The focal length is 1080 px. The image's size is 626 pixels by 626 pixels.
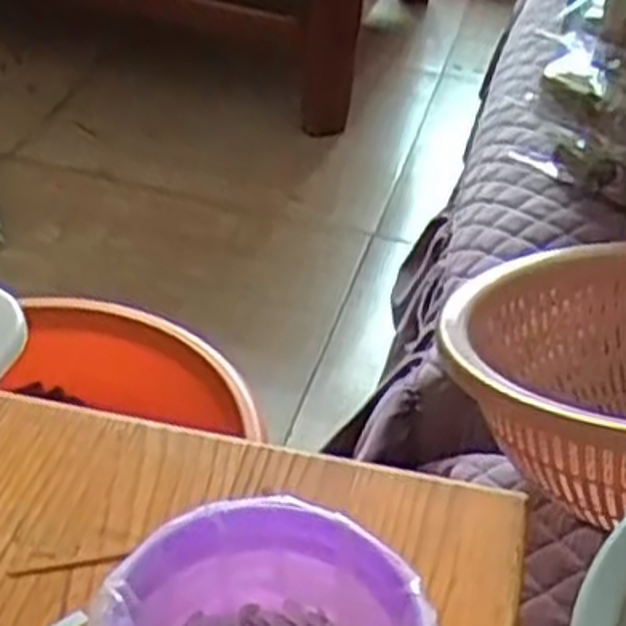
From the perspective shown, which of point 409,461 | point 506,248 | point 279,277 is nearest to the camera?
point 409,461

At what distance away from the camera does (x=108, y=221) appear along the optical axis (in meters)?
1.447

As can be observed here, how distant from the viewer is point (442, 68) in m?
2.023

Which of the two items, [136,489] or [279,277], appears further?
[279,277]

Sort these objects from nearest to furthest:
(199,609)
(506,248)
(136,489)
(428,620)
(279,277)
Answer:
(428,620) → (199,609) → (136,489) → (506,248) → (279,277)

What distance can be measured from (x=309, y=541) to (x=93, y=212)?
3.645 ft

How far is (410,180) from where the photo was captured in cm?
168.9

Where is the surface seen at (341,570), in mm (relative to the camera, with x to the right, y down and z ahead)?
(11, 97, 405)

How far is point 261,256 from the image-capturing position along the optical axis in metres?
1.486

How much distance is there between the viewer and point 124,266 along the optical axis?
1430 mm

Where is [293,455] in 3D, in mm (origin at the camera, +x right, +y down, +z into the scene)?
(-9, 70, 532)

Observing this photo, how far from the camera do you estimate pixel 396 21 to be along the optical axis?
200.9 cm

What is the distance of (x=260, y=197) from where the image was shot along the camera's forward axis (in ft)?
5.313

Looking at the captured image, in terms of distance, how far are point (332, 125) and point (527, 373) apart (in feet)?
3.375

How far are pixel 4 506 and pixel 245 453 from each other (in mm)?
115

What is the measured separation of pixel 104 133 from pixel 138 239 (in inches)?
14.73

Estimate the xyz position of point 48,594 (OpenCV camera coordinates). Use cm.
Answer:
(-11.3, 12.1, 46.7)

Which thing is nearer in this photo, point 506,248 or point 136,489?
point 136,489

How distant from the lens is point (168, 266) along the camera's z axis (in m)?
1.424

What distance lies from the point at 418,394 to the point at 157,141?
1.076m

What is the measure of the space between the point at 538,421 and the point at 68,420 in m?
0.236

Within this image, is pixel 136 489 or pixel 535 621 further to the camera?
pixel 535 621

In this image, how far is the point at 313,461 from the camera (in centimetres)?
53.1
